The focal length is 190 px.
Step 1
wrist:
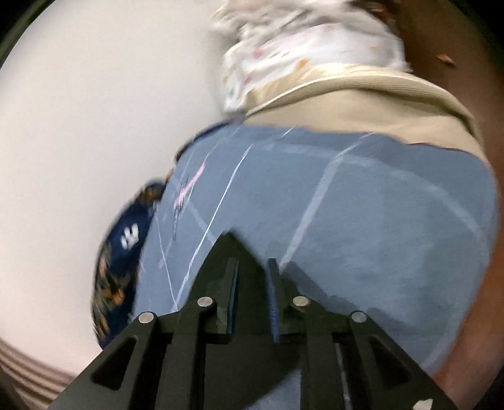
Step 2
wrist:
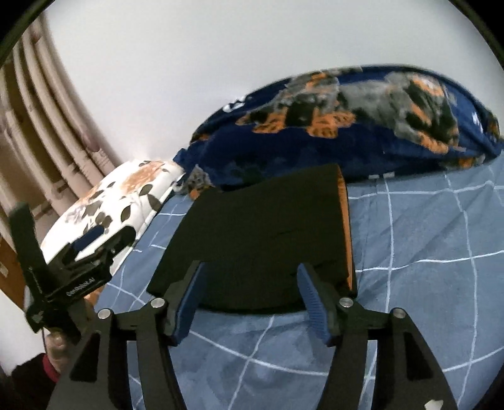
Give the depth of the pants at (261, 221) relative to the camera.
257 millimetres
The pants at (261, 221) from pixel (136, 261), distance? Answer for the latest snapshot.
324 millimetres
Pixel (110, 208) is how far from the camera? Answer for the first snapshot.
537 millimetres
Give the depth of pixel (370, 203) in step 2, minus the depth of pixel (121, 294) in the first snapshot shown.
-221 millimetres
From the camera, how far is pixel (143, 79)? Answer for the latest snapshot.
447 millimetres
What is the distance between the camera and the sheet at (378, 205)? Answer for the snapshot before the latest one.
91 millimetres
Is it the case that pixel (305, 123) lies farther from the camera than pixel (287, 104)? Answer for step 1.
no
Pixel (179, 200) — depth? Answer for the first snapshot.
376 millimetres
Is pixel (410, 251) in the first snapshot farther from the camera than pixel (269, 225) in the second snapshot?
no
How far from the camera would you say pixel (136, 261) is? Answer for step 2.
385 millimetres
